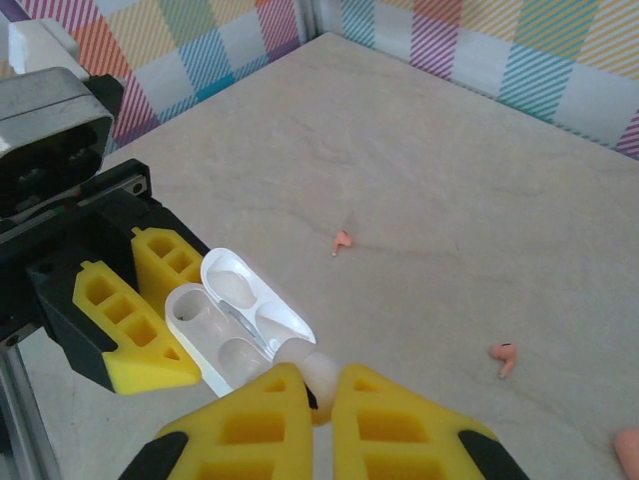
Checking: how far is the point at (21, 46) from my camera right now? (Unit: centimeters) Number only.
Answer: 14.0
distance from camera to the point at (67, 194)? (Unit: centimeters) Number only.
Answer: 17.6
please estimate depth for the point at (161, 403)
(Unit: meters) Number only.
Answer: 0.385
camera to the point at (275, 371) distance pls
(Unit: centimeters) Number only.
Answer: 8.5
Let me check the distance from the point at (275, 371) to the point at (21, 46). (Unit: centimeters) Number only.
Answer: 14.8
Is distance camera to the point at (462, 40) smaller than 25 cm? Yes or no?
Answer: No
